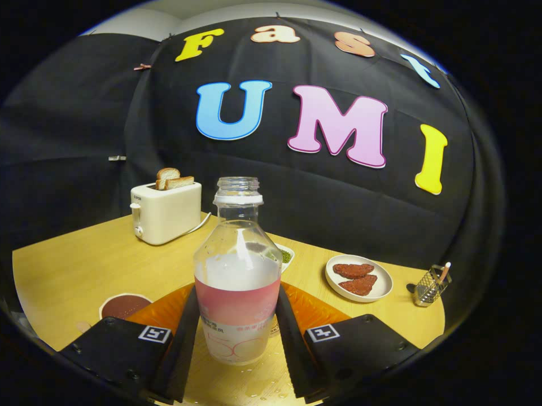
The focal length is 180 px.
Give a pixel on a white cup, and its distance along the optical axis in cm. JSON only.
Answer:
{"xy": [123, 306], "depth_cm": 12.5}

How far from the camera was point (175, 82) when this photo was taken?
2.107 ft

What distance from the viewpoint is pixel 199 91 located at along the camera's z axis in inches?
24.64

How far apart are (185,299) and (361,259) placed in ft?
1.656

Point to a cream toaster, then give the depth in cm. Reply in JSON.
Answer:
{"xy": [165, 213], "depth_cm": 40.8}

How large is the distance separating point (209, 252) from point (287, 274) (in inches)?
13.97

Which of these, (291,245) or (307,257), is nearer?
(307,257)

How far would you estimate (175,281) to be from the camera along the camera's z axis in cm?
30.1

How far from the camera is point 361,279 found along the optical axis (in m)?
0.387

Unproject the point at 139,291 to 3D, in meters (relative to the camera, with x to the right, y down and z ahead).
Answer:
(-0.235, 0.188, 0.238)

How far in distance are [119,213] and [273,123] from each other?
965mm

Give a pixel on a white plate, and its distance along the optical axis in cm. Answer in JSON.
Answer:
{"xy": [359, 278], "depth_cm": 39.5}

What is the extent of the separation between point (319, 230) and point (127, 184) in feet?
3.248

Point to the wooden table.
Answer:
[66, 270]

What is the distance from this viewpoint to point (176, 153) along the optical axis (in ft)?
2.358

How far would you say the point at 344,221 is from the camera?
604 mm

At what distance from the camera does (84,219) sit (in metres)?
0.592

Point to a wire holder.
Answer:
(431,285)

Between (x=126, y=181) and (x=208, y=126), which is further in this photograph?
(x=126, y=181)

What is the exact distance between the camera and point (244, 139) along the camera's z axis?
0.629 m

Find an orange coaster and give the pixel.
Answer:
(274, 329)

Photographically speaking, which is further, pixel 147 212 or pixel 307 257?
pixel 307 257

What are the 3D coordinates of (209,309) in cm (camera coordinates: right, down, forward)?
(-3.6, 7.8, 9.4)
